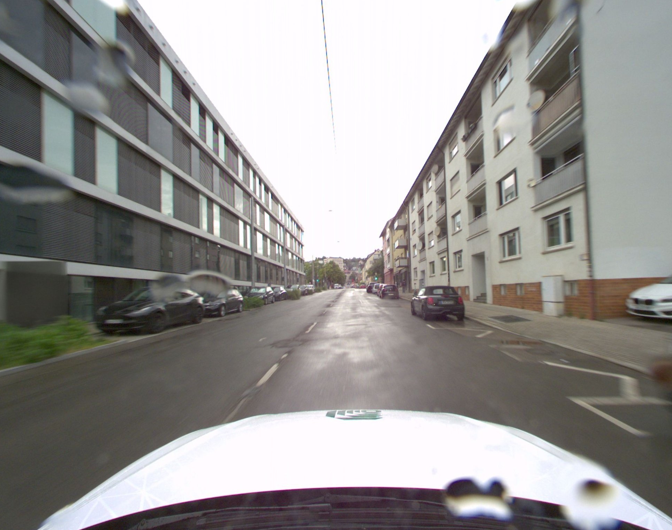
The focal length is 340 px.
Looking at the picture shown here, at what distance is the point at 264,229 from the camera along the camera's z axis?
47.7 meters

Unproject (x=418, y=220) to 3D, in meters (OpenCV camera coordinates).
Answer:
(9.36, -4.84, 37.95)

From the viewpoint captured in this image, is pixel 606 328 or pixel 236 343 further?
pixel 606 328

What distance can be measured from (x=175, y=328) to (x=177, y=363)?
6.85 m

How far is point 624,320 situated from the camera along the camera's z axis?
945 cm

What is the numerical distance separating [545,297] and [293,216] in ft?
199

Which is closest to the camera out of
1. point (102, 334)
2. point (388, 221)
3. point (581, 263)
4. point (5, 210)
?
point (102, 334)

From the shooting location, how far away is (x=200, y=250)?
89.8 feet

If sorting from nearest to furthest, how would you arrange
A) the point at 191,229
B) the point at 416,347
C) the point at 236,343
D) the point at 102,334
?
the point at 416,347
the point at 236,343
the point at 102,334
the point at 191,229

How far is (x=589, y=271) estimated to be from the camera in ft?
34.5

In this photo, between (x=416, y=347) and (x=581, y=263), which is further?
(x=581, y=263)

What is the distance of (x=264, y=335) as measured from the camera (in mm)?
10470

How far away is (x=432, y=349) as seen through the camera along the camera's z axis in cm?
750

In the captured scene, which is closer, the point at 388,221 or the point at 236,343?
the point at 236,343

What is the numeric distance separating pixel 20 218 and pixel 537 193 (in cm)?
1974

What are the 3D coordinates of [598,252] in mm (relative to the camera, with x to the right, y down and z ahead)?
(8353, -372, 10405)

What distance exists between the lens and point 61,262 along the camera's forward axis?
14019 millimetres

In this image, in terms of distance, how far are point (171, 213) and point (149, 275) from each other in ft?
17.3

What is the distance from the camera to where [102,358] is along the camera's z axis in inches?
298

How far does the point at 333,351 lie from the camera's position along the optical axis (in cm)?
749

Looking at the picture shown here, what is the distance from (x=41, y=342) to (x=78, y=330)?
3.30ft

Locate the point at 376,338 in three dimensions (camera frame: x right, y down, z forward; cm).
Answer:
(111, 199, 909)

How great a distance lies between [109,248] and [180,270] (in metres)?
6.85
